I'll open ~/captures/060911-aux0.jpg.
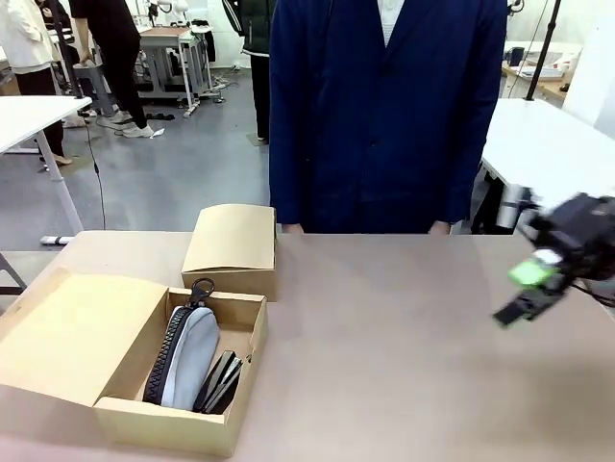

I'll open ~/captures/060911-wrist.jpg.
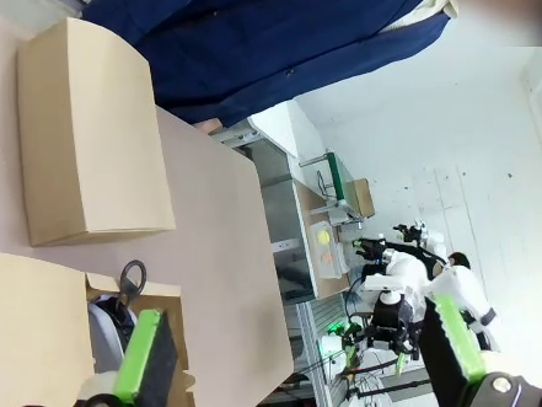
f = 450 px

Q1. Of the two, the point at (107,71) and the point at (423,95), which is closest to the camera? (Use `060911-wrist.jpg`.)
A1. The point at (107,71).

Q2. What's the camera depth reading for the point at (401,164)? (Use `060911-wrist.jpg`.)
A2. 12.8 feet.

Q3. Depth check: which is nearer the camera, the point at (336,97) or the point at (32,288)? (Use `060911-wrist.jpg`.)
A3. The point at (32,288).

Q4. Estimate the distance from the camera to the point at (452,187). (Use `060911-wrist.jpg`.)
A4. 12.0 feet.

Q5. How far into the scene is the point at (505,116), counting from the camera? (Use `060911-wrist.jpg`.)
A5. 11.9 feet.

